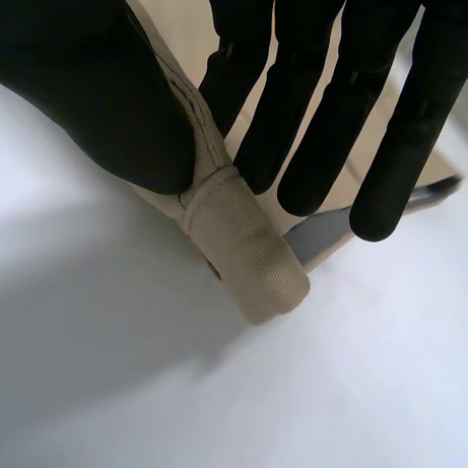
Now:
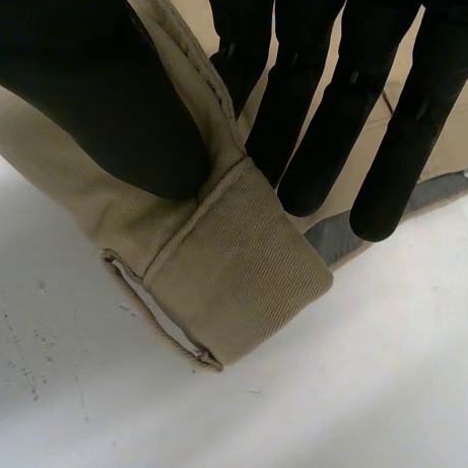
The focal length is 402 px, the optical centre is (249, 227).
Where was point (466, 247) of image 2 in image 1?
[331, 419]
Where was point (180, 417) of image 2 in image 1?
out of view
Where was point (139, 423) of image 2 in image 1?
out of view
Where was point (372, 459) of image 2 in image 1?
out of view
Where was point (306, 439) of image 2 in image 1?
out of view
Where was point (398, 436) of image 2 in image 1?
out of view
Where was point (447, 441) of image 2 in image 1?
out of view
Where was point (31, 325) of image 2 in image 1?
out of view
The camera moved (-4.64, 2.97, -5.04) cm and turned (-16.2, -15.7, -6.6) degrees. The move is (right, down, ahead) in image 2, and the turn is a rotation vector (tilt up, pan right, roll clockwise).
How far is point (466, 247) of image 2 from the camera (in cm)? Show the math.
In image 1: (331, 419)
Lens distortion: small
Corrected for the turn = (331, 419) rotated by (16.2, 15.7, 6.6) degrees = (425, 317)
Parallax in y = 317 - 247 = 70 px
Pixels from centre = 317 - 227 = 90 px
Depth = (focal length * move down - pixels from centre * move ahead) / parallax = (402 * 2.97 - 90 * (-5.04)) / 70 = (1193.94 - (-453.6)) / 70 = 1647.54 / 70 = 23.5 cm
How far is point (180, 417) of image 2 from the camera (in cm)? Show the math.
In image 1: out of view, so can't triangulate
Depth ~ 14.5 cm
